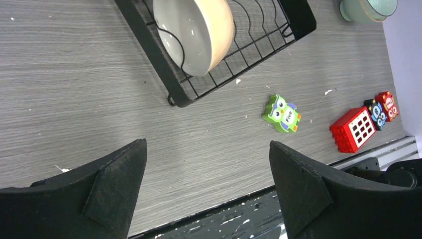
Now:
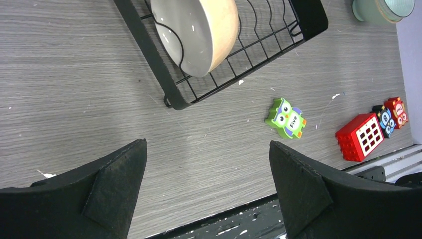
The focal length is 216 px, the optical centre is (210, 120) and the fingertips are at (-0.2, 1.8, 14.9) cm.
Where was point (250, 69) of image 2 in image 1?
[246, 69]
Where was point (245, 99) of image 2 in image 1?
[243, 97]
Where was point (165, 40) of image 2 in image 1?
[167, 44]
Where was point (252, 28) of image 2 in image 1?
[246, 31]
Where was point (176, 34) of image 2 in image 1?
[177, 39]
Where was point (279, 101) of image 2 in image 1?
[274, 98]
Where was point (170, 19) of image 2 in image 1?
[171, 25]
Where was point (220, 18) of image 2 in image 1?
[217, 23]
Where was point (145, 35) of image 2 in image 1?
[150, 39]
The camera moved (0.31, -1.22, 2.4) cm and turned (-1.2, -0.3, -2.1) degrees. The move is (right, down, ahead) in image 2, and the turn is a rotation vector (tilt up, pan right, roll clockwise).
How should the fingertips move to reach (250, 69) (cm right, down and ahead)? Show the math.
In image 1: (246, 69)
Lens distortion: small
Without the rotation = (246, 69) rotated by (1.2, 0.3, 2.1) degrees = (249, 66)
Shift in y = 66 - 69 = -3 px, too small to triangulate
Depth by eye: about 32.4 cm
Right of the camera = (x - centre x) * depth / focal length = (250 - 210) * 32.4 / 216 = 6.0 cm
Down from the camera = (y - centre y) * depth / focal length = (69 - 120) * 32.4 / 216 = -7.6 cm
Offset = (right, down, depth) - fingertips = (6.0, -7.6, 32.4) - (-0.2, 1.8, 14.9) = (6.2, -9.4, 17.5) cm
Is that point where the fingertips would close? no
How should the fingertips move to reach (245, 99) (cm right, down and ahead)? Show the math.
In image 1: (243, 97)
Lens distortion: small
Without the rotation = (243, 97) rotated by (1.2, 0.3, 2.1) degrees = (245, 94)
Shift in y = 94 - 99 = -5 px, too small to triangulate
Depth by eye: about 34.8 cm
Right of the camera = (x - centre x) * depth / focal length = (245 - 210) * 34.8 / 216 = 5.6 cm
Down from the camera = (y - centre y) * depth / focal length = (99 - 120) * 34.8 / 216 = -3.4 cm
Offset = (right, down, depth) - fingertips = (5.6, -3.4, 34.8) - (-0.2, 1.8, 14.9) = (5.8, -5.2, 19.9) cm
Is that point where the fingertips would close? no
